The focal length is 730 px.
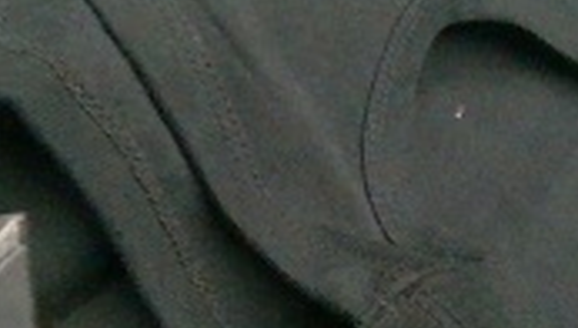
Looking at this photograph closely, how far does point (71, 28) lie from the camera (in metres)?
0.139

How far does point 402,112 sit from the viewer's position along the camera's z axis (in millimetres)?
179

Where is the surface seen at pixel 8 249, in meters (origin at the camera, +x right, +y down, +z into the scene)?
(-0.033, 0.010, 0.086)

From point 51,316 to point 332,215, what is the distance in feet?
0.196

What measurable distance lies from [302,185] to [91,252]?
1.78 inches

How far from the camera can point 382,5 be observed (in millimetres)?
179

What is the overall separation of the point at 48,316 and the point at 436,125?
11.3 cm

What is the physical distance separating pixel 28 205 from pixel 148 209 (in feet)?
0.076

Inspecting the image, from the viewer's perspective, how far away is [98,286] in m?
0.143

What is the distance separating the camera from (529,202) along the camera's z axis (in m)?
0.193

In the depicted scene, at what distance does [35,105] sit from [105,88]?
0.046 feet

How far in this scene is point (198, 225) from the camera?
0.466 feet

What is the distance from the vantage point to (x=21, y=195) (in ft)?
0.450

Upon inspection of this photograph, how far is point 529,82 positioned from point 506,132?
2.4 cm

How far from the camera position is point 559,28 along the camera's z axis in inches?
8.51

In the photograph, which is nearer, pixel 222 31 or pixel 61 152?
pixel 61 152

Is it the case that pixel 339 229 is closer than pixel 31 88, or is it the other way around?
pixel 31 88

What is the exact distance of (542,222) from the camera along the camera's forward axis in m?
0.190

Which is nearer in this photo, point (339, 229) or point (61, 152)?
point (61, 152)

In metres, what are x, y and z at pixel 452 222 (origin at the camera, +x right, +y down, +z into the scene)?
(0.041, 0.015, 0.182)

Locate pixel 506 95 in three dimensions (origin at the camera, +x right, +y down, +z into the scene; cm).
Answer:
(6.4, -2.0, 21.4)
